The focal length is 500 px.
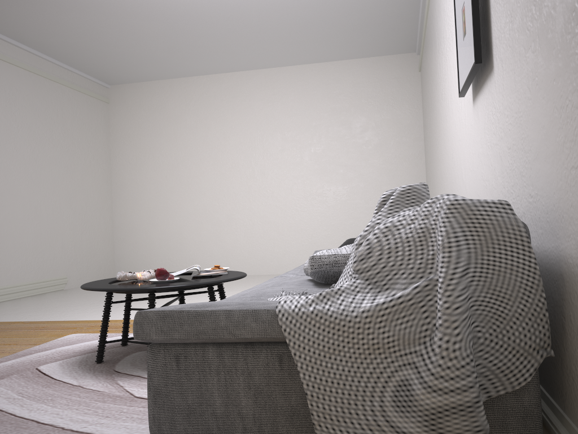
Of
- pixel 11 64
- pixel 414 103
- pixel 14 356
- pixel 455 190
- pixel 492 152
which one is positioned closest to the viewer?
pixel 492 152

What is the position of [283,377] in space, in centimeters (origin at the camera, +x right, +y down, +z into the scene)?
(-7, 43, 136)

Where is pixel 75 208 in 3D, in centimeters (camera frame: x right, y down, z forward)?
(-342, -14, 734)

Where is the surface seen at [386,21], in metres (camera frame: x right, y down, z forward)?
(0.97, -2.43, 6.21)

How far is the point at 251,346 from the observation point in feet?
4.56

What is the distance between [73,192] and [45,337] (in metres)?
4.18

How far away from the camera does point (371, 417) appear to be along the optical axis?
1236 millimetres

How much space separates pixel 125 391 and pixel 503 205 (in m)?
1.82

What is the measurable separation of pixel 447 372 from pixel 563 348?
39 centimetres

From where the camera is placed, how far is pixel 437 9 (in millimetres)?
4256

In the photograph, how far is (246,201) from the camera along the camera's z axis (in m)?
7.86

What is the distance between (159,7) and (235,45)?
4.66ft

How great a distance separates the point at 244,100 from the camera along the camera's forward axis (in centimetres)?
788

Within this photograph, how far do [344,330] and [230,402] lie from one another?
0.40 metres

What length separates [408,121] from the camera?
7422 mm

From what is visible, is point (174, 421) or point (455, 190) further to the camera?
point (455, 190)

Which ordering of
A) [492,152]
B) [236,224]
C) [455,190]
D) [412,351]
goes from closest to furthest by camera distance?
[412,351], [492,152], [455,190], [236,224]

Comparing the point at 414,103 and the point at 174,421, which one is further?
the point at 414,103

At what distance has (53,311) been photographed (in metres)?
5.00

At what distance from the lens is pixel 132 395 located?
2.17m

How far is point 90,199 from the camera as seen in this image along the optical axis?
7692mm

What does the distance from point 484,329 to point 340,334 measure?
1.19 ft

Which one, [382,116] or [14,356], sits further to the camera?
[382,116]
